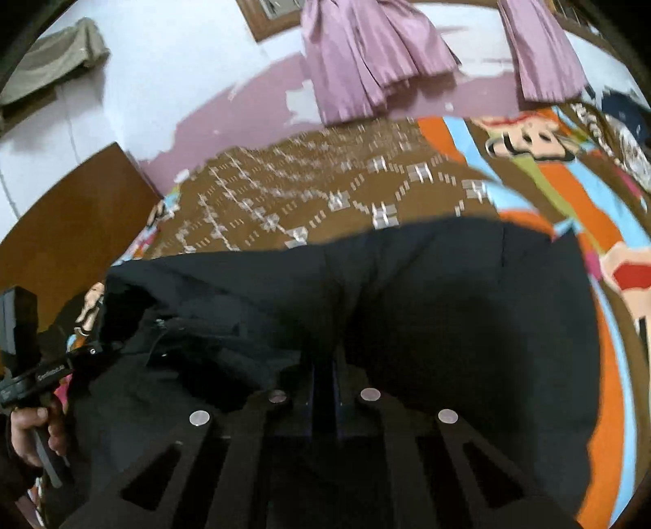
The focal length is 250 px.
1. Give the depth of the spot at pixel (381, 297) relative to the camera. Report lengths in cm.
Somewhere near 12.9 cm.
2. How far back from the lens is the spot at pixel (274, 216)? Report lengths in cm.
About 35.2 cm.
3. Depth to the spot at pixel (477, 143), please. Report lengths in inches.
It's 17.5 in away.
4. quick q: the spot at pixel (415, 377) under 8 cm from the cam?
Nope
